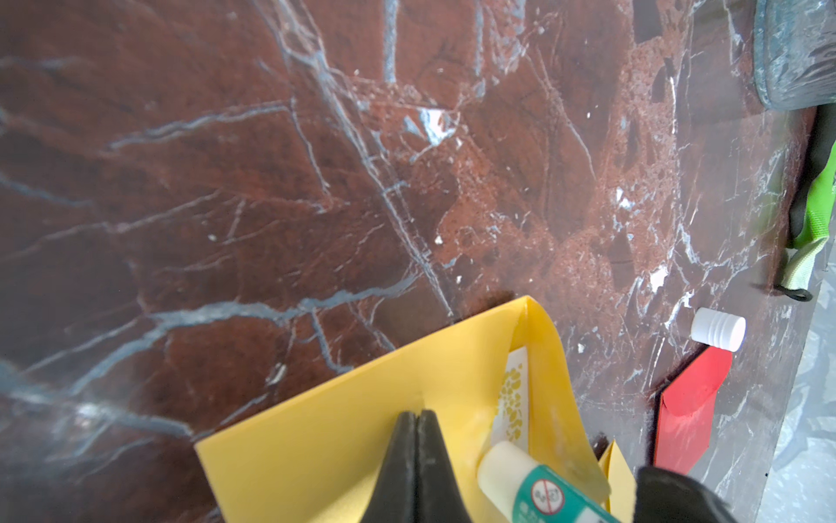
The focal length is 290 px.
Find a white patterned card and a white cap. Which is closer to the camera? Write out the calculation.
White patterned card: pixel (513, 399), depth ≈ 12.1 cm
White cap: pixel (719, 328), depth ≈ 20.2 cm
Depths: 12.1 < 20.2
Closer to the camera: white patterned card
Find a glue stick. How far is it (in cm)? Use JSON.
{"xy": [534, 483], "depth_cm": 10.0}
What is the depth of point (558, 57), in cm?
11.0
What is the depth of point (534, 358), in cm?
12.1
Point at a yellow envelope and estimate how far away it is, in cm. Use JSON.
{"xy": [339, 444], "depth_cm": 8.7}
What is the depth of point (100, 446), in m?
0.061
